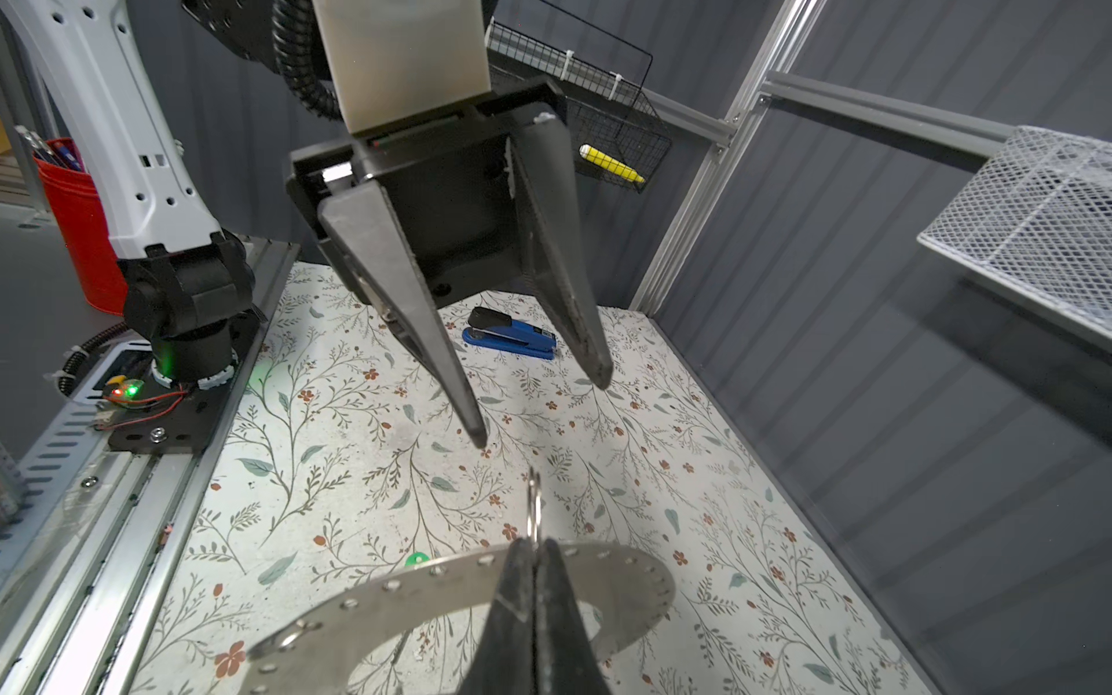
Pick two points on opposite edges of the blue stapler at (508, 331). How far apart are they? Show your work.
Actual span ≈ 14.2 cm
Opposite edges: (468, 324), (555, 341)
Span in pixels = √((555 - 468)² + (341 - 324)²) = 89 px
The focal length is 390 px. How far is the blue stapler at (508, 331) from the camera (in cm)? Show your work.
Distance = focal length · actual span / span in pixels = 390 · 14.2 / 89 = 62.2 cm
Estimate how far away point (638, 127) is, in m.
0.681
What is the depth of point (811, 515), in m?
0.582
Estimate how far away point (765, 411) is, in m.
0.662
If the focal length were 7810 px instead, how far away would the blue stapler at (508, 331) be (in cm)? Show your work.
Distance = focal length · actual span / span in pixels = 7810 · 14.2 / 89 = 1246.1 cm
